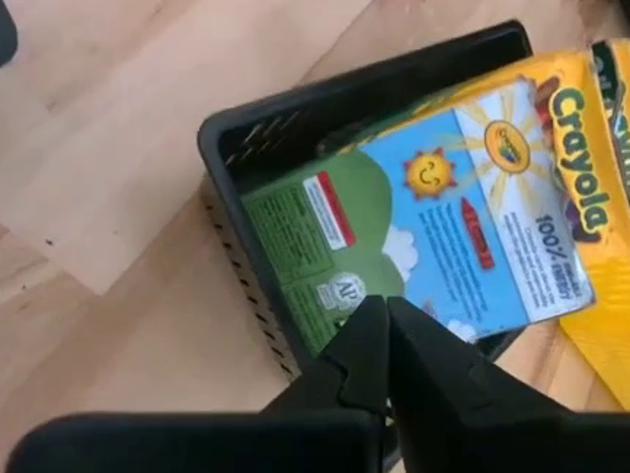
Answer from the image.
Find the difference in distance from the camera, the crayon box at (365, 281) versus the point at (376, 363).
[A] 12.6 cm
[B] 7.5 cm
[B] 7.5 cm
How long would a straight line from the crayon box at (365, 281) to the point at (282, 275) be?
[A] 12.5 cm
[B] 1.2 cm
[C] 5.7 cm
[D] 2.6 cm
[D] 2.6 cm
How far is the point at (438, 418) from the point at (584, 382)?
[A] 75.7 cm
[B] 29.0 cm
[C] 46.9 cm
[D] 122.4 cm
[B] 29.0 cm
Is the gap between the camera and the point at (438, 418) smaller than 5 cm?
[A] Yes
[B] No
[B] No
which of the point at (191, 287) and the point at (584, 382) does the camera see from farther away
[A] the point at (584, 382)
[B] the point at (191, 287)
[A] the point at (584, 382)
